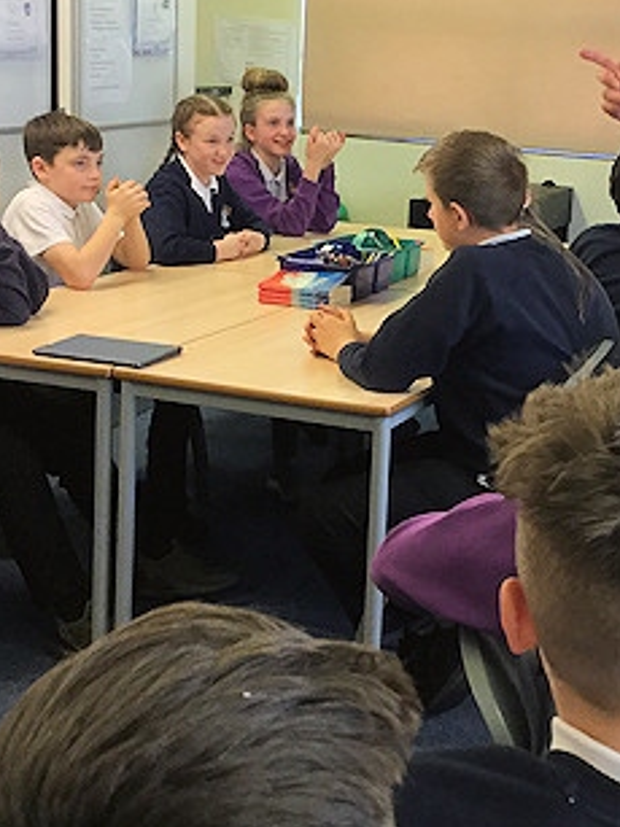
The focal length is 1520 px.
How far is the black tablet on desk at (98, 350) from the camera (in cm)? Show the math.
Endpoints: (43, 344), (172, 358)
Physical span ≈ 27.4 cm
Span in pixels = √((172 - 43)² + (358 - 344)²) = 130 px
Depth = focal length · physical span / span in pixels = 1520 · 27.4 / 130 = 320.4 cm
